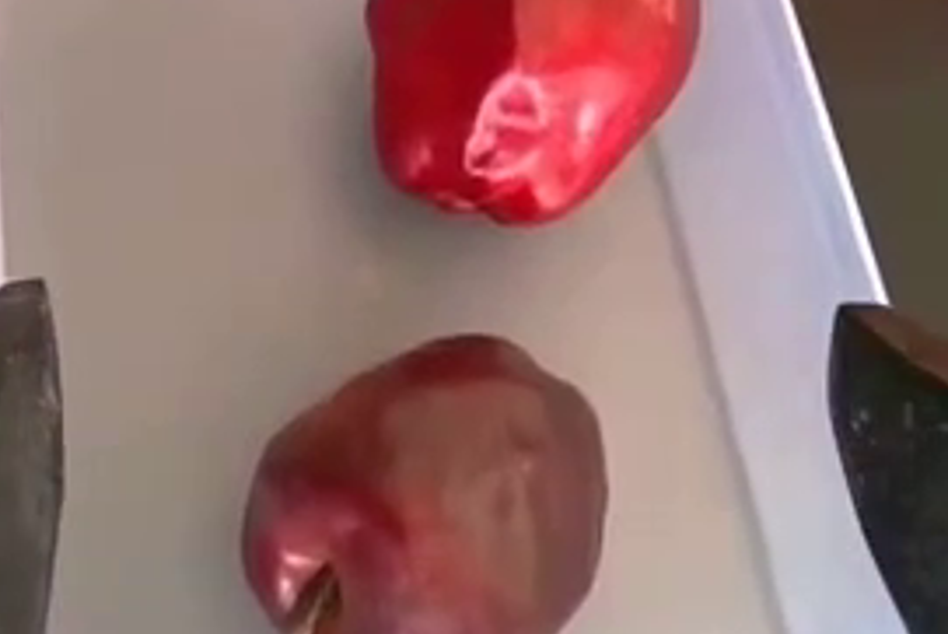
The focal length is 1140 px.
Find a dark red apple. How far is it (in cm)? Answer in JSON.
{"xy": [425, 509], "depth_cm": 21.0}
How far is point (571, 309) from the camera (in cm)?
29.8
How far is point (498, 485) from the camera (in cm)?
21.5
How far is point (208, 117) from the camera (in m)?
0.300
